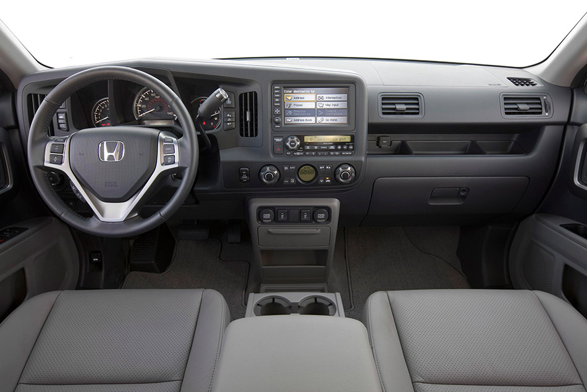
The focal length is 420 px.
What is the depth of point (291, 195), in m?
1.157
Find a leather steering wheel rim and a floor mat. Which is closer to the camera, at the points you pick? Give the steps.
Leather steering wheel rim: at (44, 139), depth ≈ 89.2 cm
Floor mat: at (199, 274), depth ≈ 154.5 cm
Compare the depths: 89.2 < 154.5
Closer to the camera: leather steering wheel rim
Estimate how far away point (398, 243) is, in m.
1.633
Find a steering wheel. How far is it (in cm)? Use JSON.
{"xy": [113, 159], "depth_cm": 87.5}
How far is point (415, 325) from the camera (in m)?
0.850
